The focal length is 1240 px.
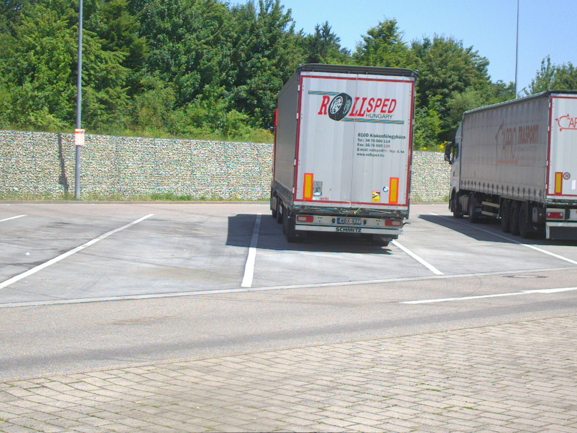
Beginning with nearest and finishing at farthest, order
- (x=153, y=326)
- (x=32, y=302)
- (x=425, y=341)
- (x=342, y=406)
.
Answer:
(x=342, y=406) → (x=425, y=341) → (x=153, y=326) → (x=32, y=302)

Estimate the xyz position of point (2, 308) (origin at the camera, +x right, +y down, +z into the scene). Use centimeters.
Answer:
(-355, 113, 1530)

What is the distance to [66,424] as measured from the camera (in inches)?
284

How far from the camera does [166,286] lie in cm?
1858

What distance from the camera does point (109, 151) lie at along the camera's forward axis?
49.7 metres

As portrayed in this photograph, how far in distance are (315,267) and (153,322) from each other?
920cm

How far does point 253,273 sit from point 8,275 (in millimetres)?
4260

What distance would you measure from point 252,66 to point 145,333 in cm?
4797

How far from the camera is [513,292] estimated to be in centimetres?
1866

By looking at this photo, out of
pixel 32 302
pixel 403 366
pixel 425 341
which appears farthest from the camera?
pixel 32 302

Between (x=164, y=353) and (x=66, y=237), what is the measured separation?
660 inches

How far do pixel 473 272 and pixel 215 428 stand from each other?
54.0 ft

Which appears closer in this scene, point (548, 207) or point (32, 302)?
point (32, 302)

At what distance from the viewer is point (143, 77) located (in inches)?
2169

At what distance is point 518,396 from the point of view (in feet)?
28.2

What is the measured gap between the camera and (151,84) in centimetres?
5616

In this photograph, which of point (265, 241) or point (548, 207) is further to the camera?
point (548, 207)

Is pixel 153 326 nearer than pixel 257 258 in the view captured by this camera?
Yes

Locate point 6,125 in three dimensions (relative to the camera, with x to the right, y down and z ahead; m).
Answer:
(-10.96, -3.51, 47.93)

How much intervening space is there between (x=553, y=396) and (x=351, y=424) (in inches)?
73.5

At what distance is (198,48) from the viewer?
188 ft

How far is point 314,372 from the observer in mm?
9345

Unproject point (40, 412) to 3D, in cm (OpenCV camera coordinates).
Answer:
(-151, 119, 754)
